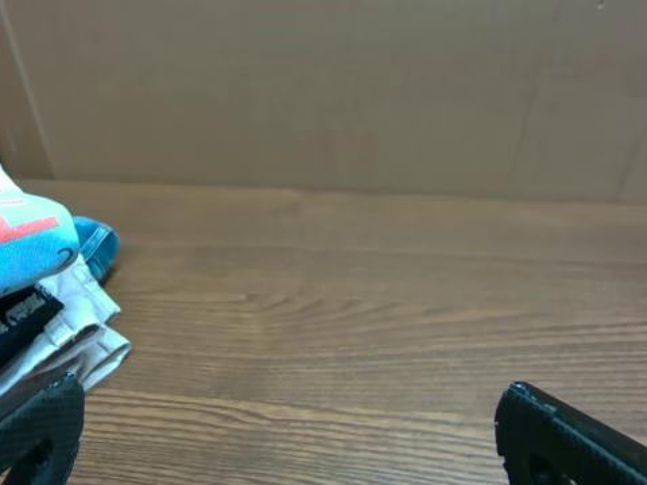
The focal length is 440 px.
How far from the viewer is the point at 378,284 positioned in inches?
16.69

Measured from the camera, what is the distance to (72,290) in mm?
291

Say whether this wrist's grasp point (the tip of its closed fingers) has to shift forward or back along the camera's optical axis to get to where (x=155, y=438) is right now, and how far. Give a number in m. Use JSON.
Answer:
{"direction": "forward", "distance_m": 0.173}

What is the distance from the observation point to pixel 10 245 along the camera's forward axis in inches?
8.03

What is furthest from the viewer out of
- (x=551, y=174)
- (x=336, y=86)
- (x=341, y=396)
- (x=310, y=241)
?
(x=551, y=174)

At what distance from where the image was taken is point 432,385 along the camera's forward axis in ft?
1.042

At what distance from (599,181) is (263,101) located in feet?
1.495

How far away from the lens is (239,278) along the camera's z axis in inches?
16.69

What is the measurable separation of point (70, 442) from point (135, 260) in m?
0.388

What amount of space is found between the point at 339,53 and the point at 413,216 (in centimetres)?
21.9

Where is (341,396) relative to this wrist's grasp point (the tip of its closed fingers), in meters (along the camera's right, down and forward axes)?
(0.020, 0.073, 0.210)

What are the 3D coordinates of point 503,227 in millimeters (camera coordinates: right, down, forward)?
(215, -19, 539)

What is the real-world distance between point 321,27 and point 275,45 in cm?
5.9

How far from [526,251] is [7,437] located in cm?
50.5

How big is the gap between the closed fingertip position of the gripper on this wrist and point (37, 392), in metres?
0.049

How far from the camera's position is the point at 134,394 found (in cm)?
29.7

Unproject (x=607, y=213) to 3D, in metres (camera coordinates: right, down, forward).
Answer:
(0.362, -0.037, 0.582)

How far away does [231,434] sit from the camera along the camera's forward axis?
27.4 cm

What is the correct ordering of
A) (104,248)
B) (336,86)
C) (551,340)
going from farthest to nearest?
1. (336,86)
2. (104,248)
3. (551,340)

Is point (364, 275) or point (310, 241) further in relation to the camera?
point (310, 241)

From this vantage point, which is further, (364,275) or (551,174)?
(551,174)

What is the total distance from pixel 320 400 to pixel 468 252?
10.29 inches

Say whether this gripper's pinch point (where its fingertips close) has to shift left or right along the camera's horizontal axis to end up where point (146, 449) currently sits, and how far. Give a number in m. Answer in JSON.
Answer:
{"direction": "left", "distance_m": 0.102}

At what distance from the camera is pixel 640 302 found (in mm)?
415

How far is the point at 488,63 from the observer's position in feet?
1.750

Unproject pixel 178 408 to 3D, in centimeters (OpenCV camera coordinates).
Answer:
(-9.8, 11.2, 28.8)

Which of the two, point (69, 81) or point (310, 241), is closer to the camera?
point (310, 241)
